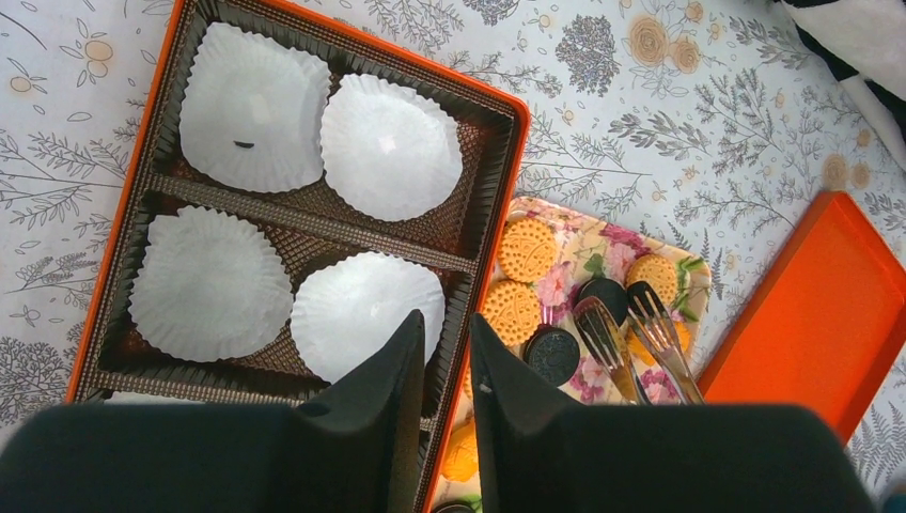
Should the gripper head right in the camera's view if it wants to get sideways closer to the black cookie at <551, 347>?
yes
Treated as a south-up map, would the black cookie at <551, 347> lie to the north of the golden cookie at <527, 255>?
yes
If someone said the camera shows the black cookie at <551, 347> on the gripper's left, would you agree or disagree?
disagree
